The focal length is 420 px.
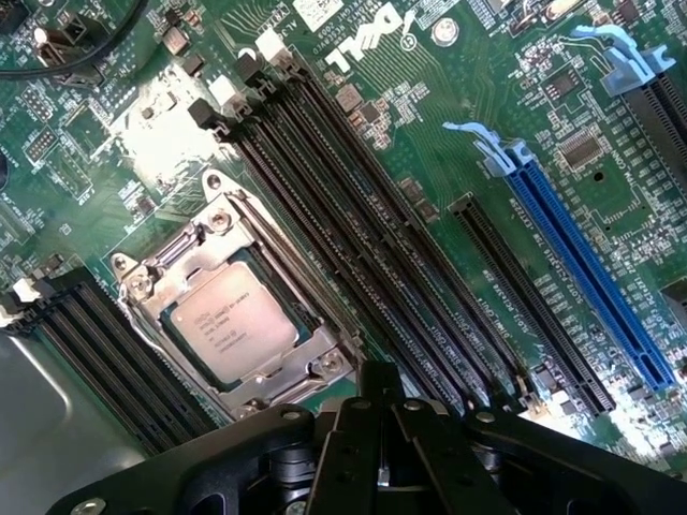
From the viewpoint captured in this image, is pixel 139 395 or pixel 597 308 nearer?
pixel 597 308

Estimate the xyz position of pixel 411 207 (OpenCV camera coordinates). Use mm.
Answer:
(24, -19, 148)

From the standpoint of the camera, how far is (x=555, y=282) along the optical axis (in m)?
0.148

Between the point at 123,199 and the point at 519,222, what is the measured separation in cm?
15.0

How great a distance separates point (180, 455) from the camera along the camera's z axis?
8.7 centimetres

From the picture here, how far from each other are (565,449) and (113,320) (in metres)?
0.172

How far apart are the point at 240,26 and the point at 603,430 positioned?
0.198m

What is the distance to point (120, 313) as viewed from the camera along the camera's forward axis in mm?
183

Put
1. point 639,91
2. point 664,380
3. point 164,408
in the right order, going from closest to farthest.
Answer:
point 639,91
point 664,380
point 164,408

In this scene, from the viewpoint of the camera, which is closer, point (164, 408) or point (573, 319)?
point (573, 319)

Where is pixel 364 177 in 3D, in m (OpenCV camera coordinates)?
(0.007, -0.029, 0.144)

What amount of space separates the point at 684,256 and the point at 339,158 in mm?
119

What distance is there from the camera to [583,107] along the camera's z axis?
131 millimetres

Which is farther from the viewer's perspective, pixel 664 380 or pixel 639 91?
pixel 664 380

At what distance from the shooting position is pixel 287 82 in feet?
0.448

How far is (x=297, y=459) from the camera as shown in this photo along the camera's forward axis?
101 millimetres

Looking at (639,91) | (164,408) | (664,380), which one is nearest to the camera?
(639,91)

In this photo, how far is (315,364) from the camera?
0.545 feet

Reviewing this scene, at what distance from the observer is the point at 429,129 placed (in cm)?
14.1

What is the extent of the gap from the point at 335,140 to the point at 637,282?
0.373ft

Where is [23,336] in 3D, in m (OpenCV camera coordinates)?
(-0.142, 0.033, 0.186)

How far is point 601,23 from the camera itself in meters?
0.124

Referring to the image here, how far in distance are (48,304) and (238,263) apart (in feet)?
0.277
